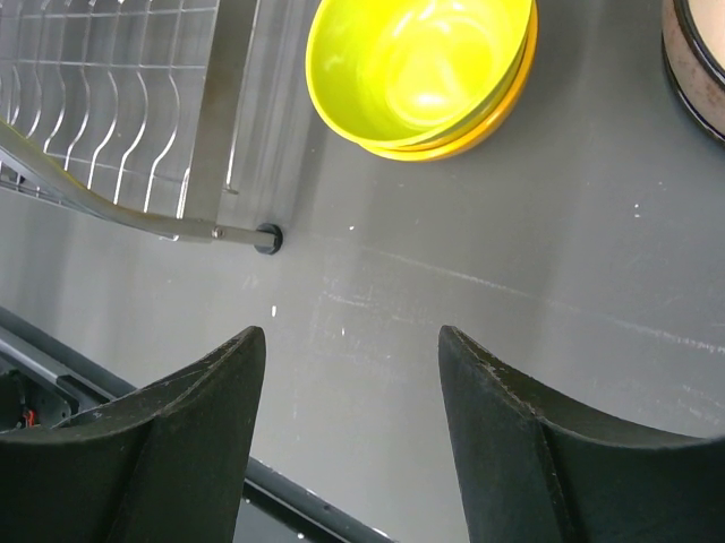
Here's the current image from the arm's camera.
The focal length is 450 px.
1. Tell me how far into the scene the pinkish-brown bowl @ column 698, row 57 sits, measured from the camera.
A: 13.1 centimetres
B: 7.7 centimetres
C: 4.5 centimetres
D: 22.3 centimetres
A
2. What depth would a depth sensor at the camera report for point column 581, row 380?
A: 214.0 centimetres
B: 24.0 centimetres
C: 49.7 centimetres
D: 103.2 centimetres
B
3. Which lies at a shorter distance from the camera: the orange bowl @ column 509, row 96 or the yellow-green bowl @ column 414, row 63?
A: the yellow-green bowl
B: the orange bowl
B
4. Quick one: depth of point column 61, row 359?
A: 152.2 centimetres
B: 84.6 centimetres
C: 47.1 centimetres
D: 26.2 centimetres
C
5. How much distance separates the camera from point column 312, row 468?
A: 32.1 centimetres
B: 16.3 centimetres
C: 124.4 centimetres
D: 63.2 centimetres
A
